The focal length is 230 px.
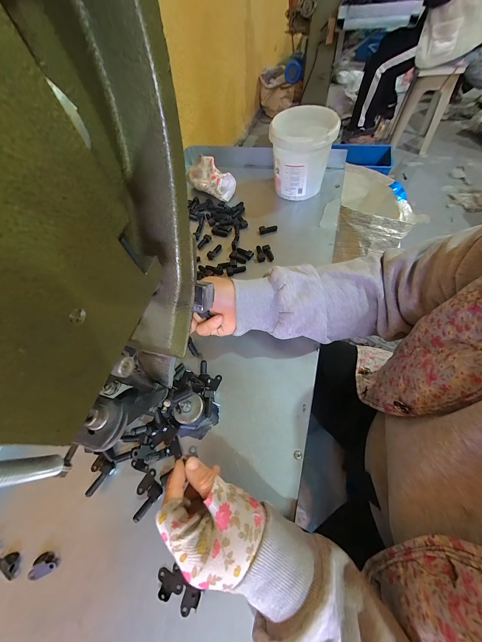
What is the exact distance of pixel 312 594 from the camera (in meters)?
0.184

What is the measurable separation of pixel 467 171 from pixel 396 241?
1864 millimetres

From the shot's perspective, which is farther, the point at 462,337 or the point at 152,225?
the point at 462,337

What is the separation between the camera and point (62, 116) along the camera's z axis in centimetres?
7.3

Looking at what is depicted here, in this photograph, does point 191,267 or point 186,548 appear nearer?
point 191,267

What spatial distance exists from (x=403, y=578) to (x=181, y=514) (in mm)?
202

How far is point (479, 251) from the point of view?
0.706 feet

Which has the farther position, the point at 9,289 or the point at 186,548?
the point at 186,548

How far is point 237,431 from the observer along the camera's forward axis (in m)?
0.302

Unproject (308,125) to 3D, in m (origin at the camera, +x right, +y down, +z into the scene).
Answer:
(0.140, -0.407, 0.483)

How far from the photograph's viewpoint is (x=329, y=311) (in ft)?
1.007

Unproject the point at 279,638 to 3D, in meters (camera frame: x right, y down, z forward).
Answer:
(0.030, 0.242, 0.177)

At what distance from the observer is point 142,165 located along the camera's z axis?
0.413ft

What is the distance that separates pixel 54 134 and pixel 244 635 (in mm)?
391

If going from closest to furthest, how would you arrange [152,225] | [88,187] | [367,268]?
[88,187] < [152,225] < [367,268]

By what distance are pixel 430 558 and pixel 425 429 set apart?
0.324ft

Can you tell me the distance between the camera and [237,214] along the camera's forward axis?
0.498 metres

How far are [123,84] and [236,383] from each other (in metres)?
0.301

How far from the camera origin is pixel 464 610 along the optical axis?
6.04 inches

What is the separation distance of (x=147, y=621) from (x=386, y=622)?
21.9 cm

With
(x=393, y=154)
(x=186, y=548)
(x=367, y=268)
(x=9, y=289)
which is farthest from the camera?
(x=393, y=154)

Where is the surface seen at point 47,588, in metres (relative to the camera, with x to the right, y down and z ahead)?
(-0.207, 0.286, 0.248)

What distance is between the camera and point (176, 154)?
0.407 feet
